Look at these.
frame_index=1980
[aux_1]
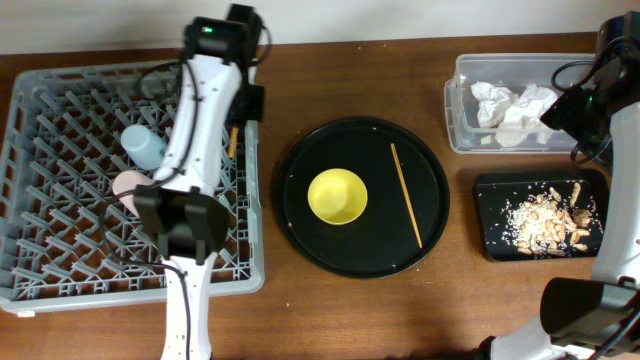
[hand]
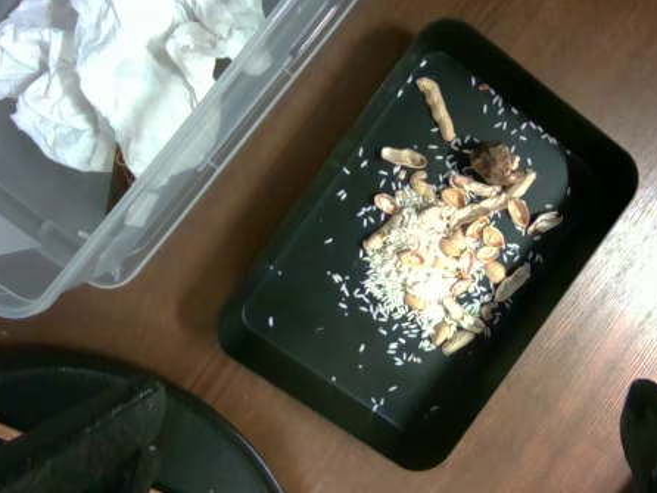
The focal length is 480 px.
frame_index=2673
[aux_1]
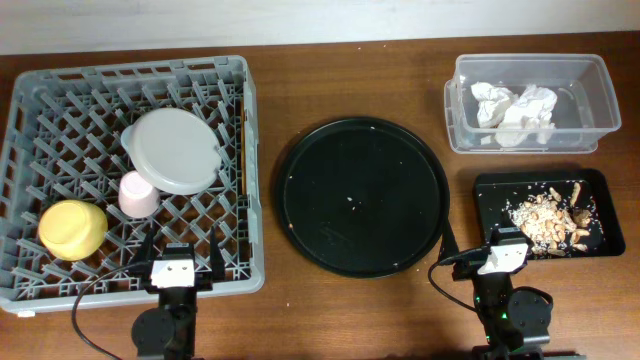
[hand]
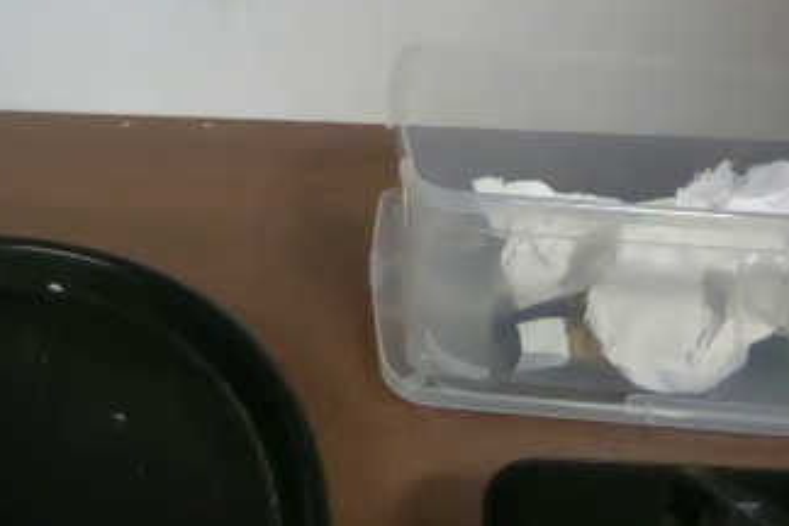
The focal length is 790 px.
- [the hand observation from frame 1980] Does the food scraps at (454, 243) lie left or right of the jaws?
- right
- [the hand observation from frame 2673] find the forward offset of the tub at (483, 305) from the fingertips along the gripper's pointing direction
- around 20.8 centimetres
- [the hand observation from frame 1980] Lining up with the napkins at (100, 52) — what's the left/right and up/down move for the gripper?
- 17.2 centimetres left, 4.9 centimetres up
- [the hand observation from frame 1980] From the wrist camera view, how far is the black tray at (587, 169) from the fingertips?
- around 31.8 centimetres
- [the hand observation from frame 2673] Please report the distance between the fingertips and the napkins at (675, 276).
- around 26.1 centimetres
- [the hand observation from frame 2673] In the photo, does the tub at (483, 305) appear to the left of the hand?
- no
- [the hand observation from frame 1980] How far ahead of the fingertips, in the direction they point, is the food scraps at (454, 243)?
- around 24.7 centimetres
